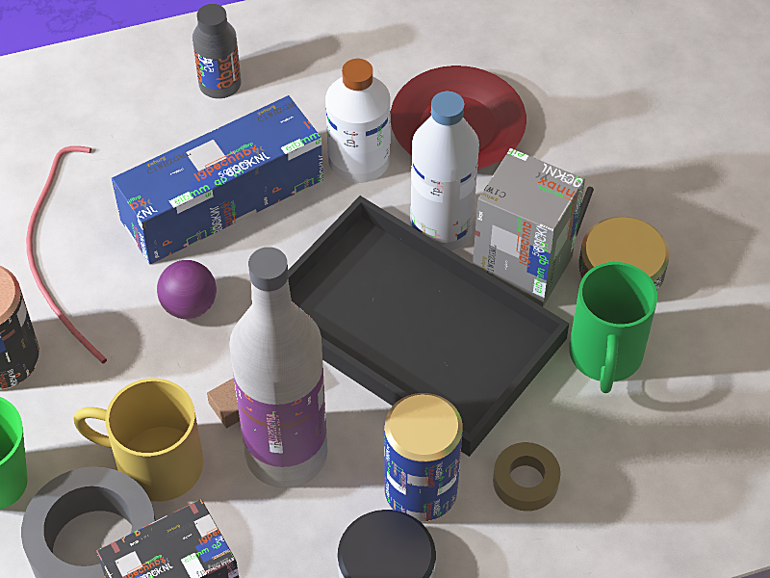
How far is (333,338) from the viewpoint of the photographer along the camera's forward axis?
5.259 feet

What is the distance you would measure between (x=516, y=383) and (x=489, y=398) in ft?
0.112

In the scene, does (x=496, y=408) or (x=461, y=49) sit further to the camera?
(x=461, y=49)

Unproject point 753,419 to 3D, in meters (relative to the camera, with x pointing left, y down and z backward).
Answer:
(-0.342, 0.121, -1.558)

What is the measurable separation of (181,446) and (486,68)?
0.583 metres

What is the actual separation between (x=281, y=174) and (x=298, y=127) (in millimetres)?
50

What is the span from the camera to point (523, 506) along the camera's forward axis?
149.7 centimetres

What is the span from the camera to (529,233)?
5.058 feet

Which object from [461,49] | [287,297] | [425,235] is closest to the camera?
[287,297]

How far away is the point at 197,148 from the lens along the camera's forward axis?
164.5 cm

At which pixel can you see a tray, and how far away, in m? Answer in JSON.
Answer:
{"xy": [421, 319], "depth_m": 1.615}

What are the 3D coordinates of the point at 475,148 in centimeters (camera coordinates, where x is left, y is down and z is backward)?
(-8.5, -13.1, -156.4)

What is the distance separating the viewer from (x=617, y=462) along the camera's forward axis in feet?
5.027

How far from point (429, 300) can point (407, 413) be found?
22.9 centimetres

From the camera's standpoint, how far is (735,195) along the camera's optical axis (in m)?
1.704

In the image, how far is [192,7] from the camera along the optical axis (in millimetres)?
2817

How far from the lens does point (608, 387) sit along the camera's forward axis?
1.518 m

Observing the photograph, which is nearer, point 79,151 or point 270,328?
point 270,328
